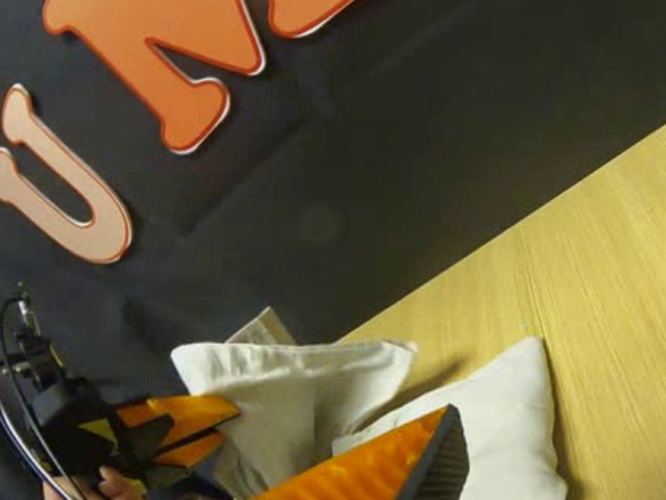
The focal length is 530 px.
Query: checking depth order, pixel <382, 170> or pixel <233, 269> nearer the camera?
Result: pixel <382, 170>
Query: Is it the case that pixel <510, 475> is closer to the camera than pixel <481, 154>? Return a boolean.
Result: true
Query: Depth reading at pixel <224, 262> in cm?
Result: 70.8
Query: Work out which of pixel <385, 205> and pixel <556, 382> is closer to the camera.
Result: pixel <556, 382>
